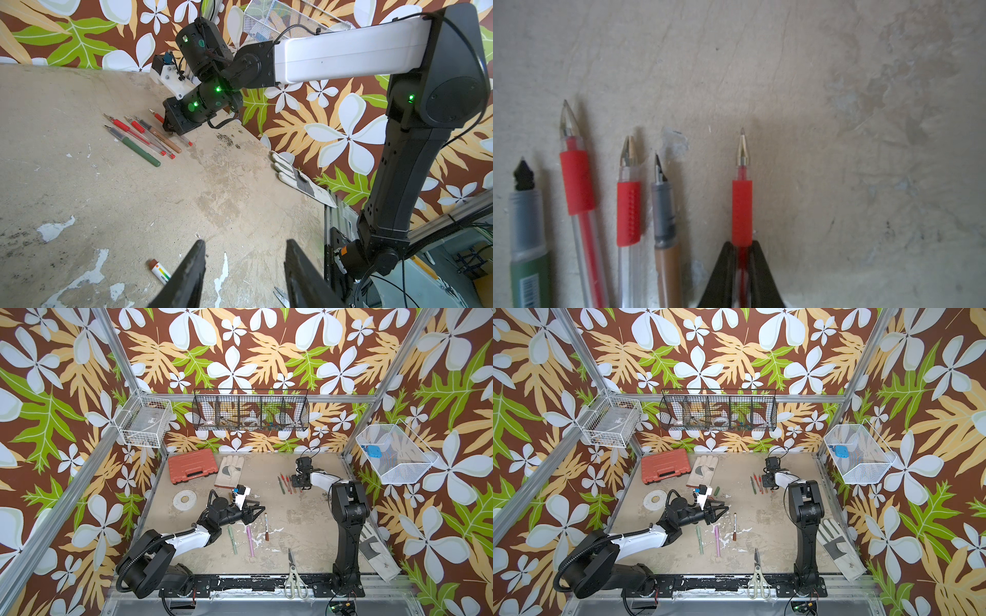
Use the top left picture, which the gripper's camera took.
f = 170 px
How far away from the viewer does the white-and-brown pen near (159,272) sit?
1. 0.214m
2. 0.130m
1.

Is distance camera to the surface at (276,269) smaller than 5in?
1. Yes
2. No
2.

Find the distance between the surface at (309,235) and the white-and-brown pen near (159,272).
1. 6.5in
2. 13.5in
2.

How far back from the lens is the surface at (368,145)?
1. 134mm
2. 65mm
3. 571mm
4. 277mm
3.

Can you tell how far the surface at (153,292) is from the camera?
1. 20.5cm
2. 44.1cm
1.

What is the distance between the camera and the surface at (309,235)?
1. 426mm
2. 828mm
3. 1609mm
1.

